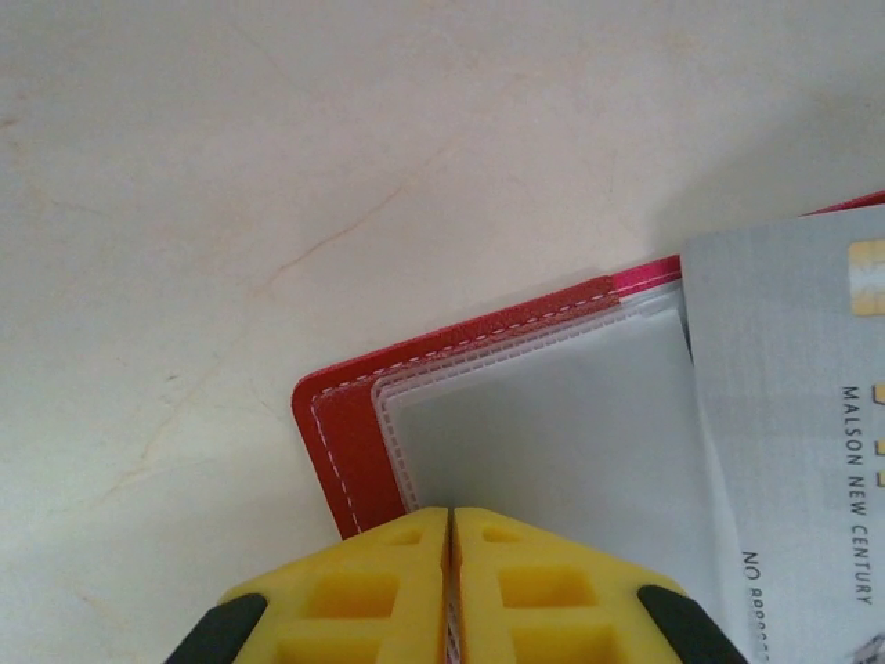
Prompt: As pictured, are the gripper fingers to the right or the left of the red cover at (x=333, y=408)?
Response: right

Prompt: left or right: which way does the pale grey credit card at (x=784, y=298) go to reach the red cover at (x=333, y=408)?
Response: left

Prompt: The pale grey credit card at (x=784, y=298) doesn't move. Which direction in the frame, up or down, does the red cover at (x=333, y=408) have to travel to reach it?
Response: up

